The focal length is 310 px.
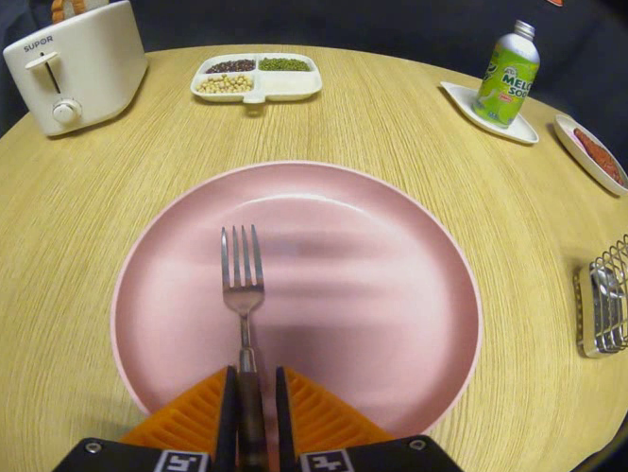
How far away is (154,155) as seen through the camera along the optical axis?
0.26 m

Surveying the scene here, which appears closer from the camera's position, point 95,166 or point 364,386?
point 364,386

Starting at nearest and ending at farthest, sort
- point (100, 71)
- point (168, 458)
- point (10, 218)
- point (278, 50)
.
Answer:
point (168, 458), point (10, 218), point (100, 71), point (278, 50)

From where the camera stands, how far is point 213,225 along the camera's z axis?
0.658ft

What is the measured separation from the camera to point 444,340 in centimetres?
16.7

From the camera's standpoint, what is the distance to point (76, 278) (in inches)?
6.83

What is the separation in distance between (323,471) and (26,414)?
0.21 m

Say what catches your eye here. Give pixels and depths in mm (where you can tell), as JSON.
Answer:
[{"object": "pink plate", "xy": [381, 289], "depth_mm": 190}, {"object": "wire holder", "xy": [623, 294]}, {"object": "fork", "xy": [244, 289], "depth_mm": 177}]

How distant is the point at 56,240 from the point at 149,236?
0.11 meters

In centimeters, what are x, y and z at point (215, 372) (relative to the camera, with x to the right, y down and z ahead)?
(-4.6, 7.8, 13.4)

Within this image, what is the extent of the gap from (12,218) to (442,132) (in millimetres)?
482

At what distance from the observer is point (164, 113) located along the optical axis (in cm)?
30.6

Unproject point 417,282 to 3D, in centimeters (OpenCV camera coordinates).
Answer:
(6.9, 3.3, 19.3)

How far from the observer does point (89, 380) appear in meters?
0.13

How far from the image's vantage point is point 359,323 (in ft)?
0.58

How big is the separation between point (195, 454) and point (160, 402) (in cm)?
8.2

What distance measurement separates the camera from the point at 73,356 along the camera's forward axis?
141 millimetres

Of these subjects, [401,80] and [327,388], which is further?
[401,80]
